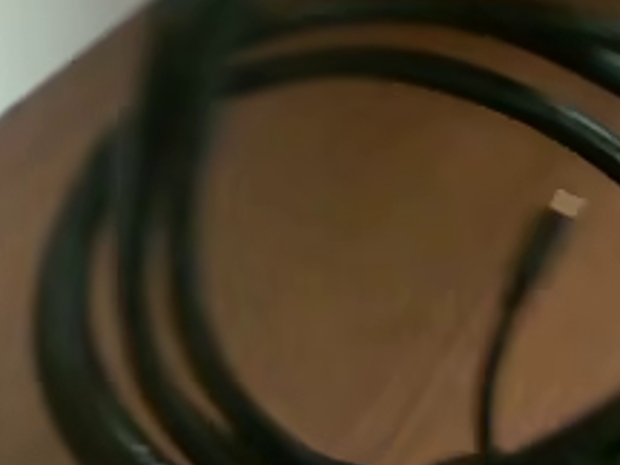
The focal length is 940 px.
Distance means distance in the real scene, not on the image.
Can you measure the point at x=386, y=182 to the point at x=615, y=190?
=> approx. 12.9 centimetres
camera to the point at x=233, y=337 longer than camera to the point at x=397, y=127? Write 1 for yes and 0 for no.
=> 0
At what distance from the camera does the point at x=414, y=219 appear?
=> approx. 57.8 centimetres
Tell me the distance from the camera to the point at x=615, y=190.
=> approx. 57.7 centimetres
what depth is the point at x=386, y=182 at
=> approx. 60.9 centimetres
camera to the point at x=409, y=297 distance pls
=> approx. 53.1 centimetres
Where along the depth axis is the point at x=406, y=188, counting from the camera?
=> approx. 60.1 centimetres
How far is the point at x=397, y=127 located from the point at x=414, y=219?
=> approx. 9.6 centimetres
